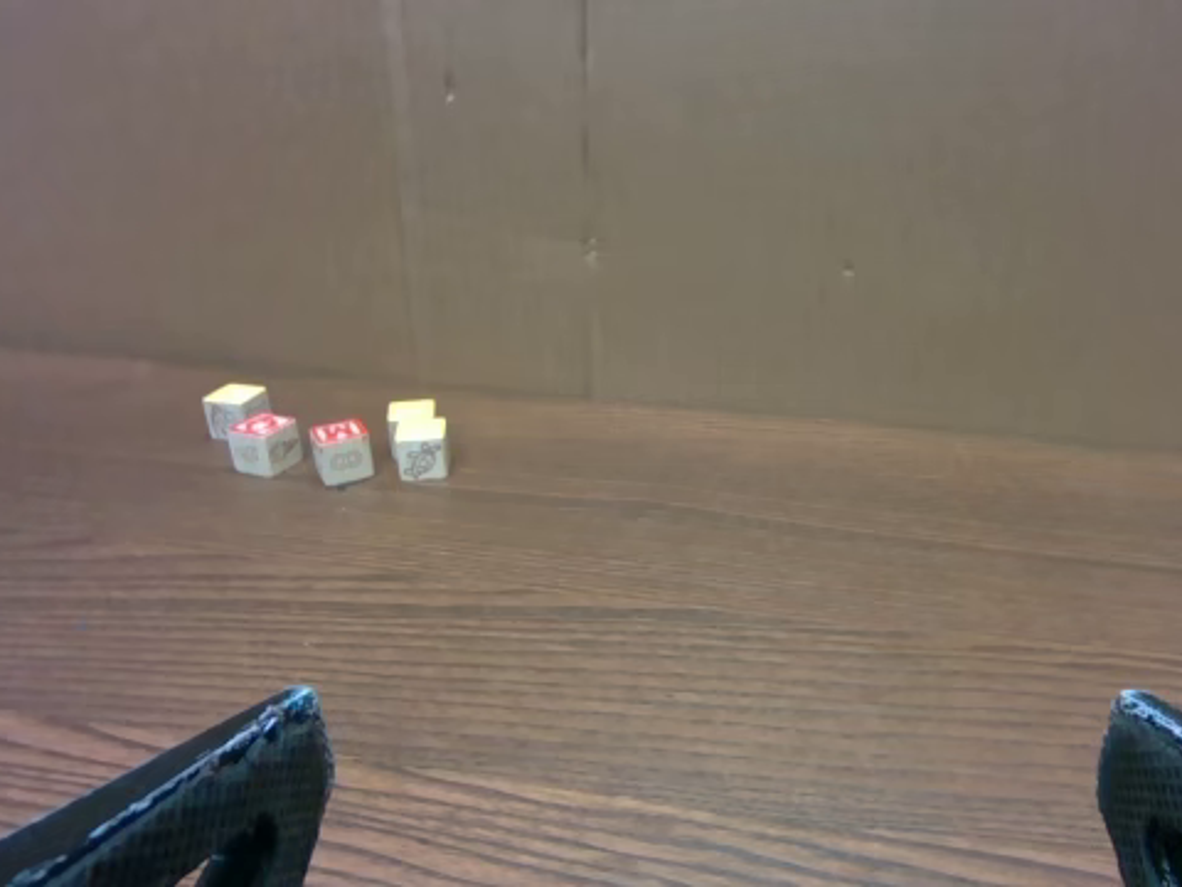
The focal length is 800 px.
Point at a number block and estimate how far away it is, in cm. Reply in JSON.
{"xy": [264, 434], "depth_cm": 50.2}
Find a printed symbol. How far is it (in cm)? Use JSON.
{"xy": [424, 457], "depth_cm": 51.0}
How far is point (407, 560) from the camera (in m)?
0.433
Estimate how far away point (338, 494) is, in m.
0.494
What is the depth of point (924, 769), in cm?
32.2
